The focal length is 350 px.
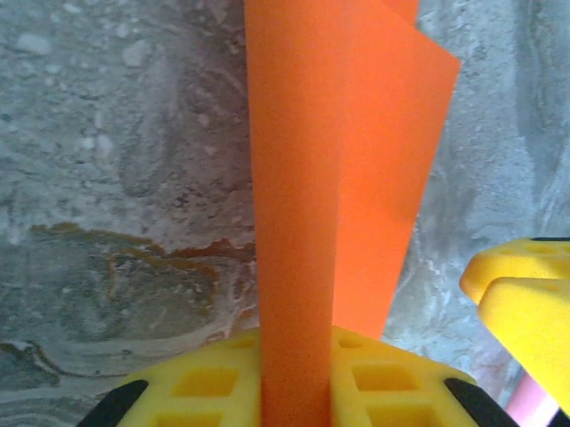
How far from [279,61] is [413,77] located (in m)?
0.079

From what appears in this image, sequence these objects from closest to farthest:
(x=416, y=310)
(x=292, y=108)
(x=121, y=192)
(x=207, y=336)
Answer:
(x=292, y=108)
(x=121, y=192)
(x=207, y=336)
(x=416, y=310)

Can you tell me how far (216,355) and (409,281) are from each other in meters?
0.101

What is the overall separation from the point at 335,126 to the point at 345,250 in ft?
0.228

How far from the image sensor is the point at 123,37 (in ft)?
0.211

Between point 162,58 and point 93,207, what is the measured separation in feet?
0.108

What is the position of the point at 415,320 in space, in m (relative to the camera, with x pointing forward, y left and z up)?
(0.162, -0.059, -0.050)

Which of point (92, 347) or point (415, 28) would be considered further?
point (415, 28)

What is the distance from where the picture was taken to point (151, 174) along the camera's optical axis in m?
0.074

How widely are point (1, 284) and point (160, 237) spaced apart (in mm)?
30

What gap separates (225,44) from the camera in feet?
0.249

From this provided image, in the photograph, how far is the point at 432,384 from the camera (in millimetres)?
61

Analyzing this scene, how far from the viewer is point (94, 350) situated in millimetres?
77

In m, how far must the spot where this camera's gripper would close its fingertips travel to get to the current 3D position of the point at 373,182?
0.058

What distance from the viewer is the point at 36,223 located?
6.4cm

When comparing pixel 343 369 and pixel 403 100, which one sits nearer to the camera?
pixel 343 369

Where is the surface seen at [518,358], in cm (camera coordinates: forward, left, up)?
(10.0, -6.7, -4.2)

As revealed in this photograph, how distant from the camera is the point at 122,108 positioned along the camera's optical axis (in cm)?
6.8

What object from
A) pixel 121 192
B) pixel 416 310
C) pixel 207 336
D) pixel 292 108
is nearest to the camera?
pixel 292 108

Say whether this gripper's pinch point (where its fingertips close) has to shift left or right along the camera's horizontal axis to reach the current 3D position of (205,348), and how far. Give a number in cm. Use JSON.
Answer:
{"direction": "left", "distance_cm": 2.0}

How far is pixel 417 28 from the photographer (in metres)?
0.109

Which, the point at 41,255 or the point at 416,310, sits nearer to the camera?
the point at 41,255

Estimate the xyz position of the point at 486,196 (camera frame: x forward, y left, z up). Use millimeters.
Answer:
(170, -97, 9)

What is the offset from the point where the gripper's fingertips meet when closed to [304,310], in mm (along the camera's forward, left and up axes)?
(-35, -1, 19)

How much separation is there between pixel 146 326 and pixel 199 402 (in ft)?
0.106

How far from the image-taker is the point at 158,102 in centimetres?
7.1

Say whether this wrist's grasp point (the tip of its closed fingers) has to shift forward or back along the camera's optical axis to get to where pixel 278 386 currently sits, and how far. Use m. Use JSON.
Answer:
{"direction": "back", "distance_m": 0.031}
